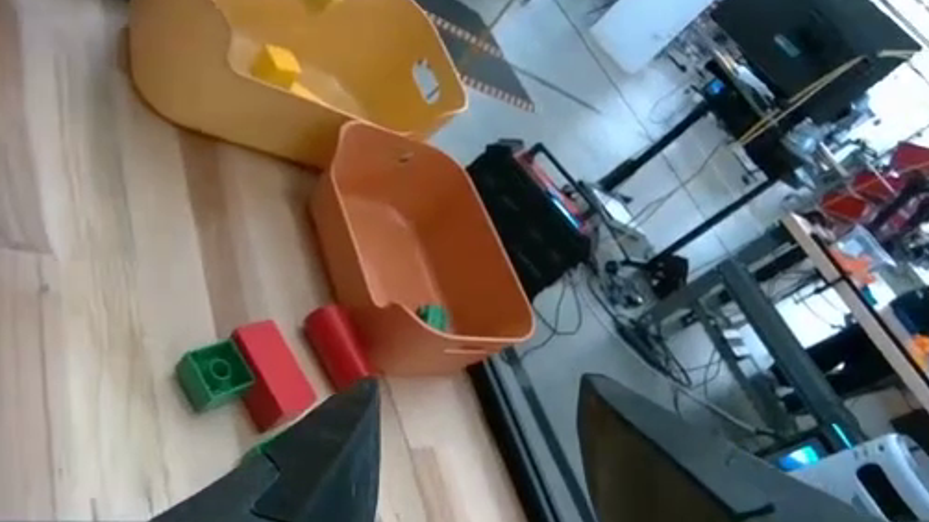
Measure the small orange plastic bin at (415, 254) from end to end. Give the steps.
True span: about 21.5 cm
Endpoints: (349, 122), (464, 367)
Span in the image = sqrt((464 - 349)^2 + (367 - 122)^2) = 271 px
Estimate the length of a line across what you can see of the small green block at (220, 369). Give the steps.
True span: about 3.8 cm
Endpoints: (183, 389), (242, 359)
Span in the image = sqrt((242 - 183)^2 + (389 - 359)^2) = 66 px
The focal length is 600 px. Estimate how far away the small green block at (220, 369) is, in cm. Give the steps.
Distance = focal length * true span / span in the image = 600 * 3.8 / 66 = 34.5 cm
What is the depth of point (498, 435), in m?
0.505
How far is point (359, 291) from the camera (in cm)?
43.7
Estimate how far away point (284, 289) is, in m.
0.448
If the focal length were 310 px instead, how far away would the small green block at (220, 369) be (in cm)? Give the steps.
Distance = focal length * true span / span in the image = 310 * 3.8 / 66 = 17.8 cm
